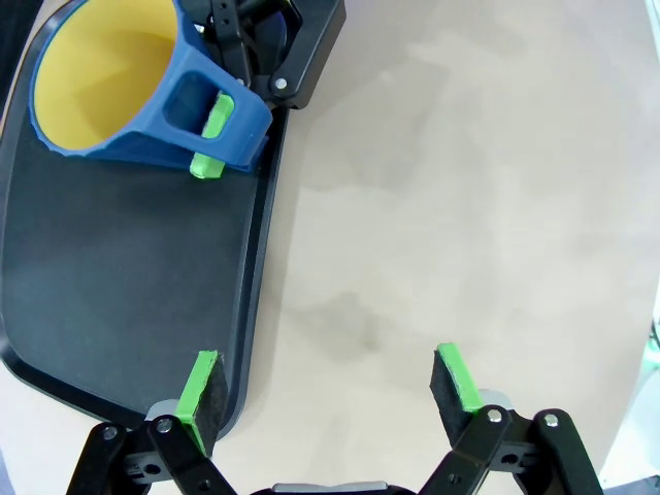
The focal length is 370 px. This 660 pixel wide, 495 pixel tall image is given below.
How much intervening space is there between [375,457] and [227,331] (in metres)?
0.133

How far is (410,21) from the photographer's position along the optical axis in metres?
0.219

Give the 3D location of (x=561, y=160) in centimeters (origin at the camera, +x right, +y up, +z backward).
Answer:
(15.9, 6.4, -21.7)

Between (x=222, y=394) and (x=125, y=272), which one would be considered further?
(x=125, y=272)

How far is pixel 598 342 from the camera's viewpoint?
0.720ft

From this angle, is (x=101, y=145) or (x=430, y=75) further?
(x=430, y=75)

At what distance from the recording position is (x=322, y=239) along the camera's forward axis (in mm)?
228

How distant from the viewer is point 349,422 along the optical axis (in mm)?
231

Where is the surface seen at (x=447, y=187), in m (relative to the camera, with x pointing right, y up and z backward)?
(0.073, 0.042, -0.223)

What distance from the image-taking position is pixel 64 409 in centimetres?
24.5

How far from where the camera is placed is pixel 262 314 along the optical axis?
0.232 meters

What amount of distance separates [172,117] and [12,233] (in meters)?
0.253

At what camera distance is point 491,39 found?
21.7 cm

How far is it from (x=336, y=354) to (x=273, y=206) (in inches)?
3.95

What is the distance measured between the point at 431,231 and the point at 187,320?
16.7cm

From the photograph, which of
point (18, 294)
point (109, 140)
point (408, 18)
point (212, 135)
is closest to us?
point (109, 140)

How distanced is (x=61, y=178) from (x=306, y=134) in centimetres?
19.6

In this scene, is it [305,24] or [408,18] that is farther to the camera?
[408,18]

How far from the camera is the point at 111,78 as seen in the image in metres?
0.150

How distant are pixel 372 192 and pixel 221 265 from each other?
4.13 inches

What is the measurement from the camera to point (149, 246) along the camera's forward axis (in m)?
0.232

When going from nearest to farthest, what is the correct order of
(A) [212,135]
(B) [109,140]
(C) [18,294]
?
(B) [109,140]
(A) [212,135]
(C) [18,294]

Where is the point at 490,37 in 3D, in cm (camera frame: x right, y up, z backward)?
(11.3, 15.3, -21.6)
